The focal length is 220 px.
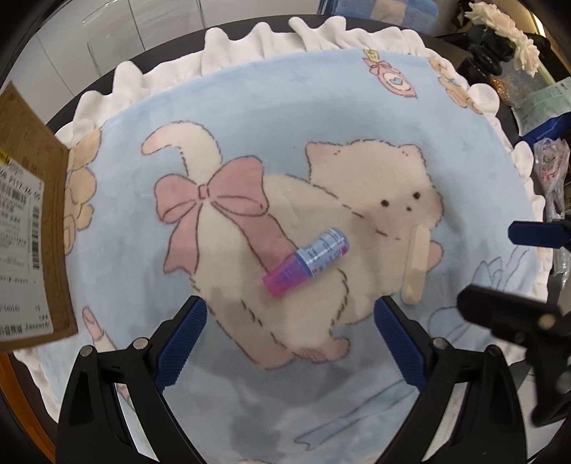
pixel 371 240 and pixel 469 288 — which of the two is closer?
pixel 469 288

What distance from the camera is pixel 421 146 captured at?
0.179 metres

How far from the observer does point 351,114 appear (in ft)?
0.577

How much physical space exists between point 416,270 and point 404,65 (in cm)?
29.6

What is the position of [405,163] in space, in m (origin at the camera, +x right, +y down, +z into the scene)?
(0.103, -0.065, 0.170)

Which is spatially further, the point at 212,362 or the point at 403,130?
the point at 403,130

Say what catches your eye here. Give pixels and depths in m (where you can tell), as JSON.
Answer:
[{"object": "pink cap", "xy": [287, 276], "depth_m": 0.126}, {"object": "shipping label", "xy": [28, 221]}, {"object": "blue cat-print blanket", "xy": [321, 107], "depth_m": 0.173}, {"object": "beige flat stick", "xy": [417, 264], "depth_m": 0.142}]

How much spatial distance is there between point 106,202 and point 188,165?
0.081 metres

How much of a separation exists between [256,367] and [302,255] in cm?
8.0

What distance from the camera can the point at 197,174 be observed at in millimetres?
147

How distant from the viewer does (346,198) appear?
0.156m

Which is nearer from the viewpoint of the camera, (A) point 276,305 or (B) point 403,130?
(A) point 276,305

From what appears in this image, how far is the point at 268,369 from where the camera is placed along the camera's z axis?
123 millimetres

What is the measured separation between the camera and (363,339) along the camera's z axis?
134mm

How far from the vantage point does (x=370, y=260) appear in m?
0.147

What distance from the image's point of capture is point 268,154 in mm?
157

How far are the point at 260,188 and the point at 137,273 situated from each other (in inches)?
4.27

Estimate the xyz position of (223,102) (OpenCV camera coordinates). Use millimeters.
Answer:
(-60, -120, 164)
